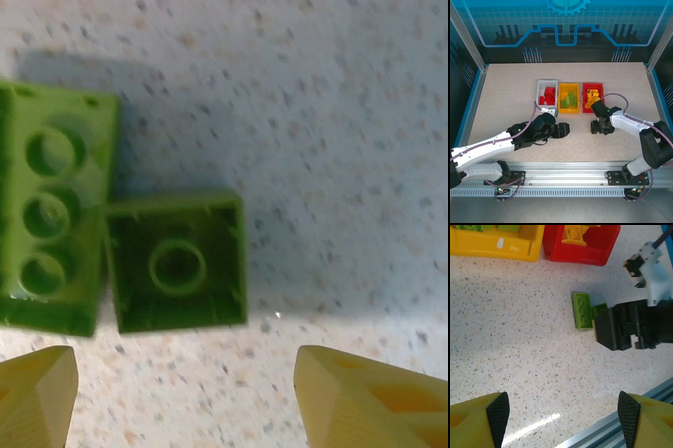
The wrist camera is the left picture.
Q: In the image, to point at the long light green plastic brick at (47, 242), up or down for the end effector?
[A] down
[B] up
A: B
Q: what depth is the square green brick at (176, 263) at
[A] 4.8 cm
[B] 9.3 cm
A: B
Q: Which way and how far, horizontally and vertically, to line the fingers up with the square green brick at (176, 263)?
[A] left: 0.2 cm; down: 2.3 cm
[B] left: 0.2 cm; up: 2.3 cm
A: B
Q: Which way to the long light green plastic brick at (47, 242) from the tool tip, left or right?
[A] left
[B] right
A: A
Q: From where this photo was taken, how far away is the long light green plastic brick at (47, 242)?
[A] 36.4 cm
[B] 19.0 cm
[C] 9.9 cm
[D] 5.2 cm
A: C
